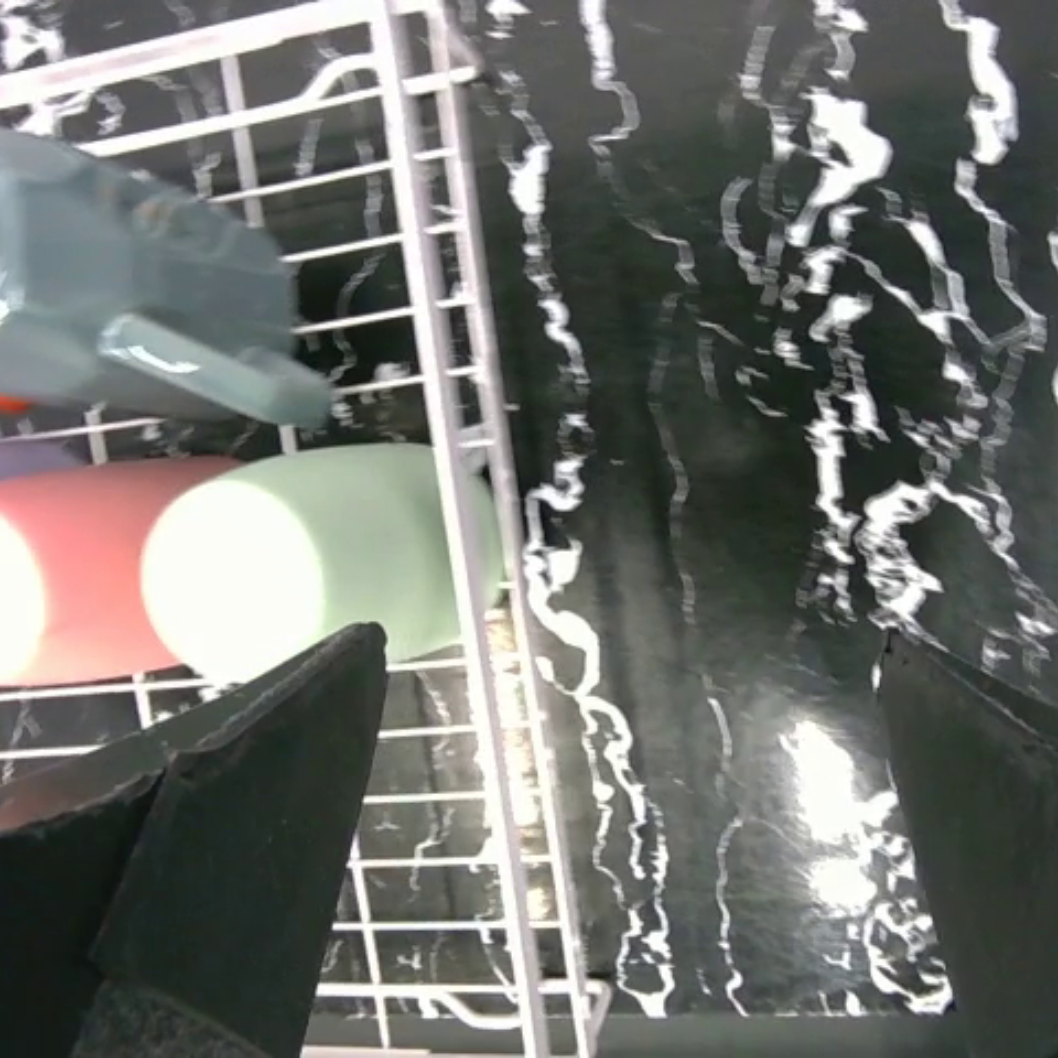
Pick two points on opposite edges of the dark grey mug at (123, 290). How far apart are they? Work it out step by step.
True span ≈ 6.9 cm
Edge pixels: (112, 404), (135, 176)
Span in the image = √((135 − 112)² + (404 − 176)²) = 229 px
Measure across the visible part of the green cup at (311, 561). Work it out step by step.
True span ≈ 8.3 cm
Edge pixels: (141, 584), (447, 544)
Span in the image = √((447 − 141)² + (584 − 544)²) = 309 px
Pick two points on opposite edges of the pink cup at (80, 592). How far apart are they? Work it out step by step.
True span ≈ 6.5 cm
Edge pixels: (72, 470), (87, 679)
Span in the image = √((87 − 72)² + (679 − 470)²) = 210 px
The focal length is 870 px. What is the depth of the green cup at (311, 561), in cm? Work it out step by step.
Depth = focal length × true span ÷ span in the image = 870 × 8.3 ÷ 309 = 23.4 cm
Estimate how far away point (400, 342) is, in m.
0.365
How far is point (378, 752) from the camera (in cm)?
38.3
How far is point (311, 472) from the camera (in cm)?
24.1
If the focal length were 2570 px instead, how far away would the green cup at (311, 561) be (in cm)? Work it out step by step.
Depth = focal length × true span ÷ span in the image = 2570 × 8.3 ÷ 309 = 69.0 cm
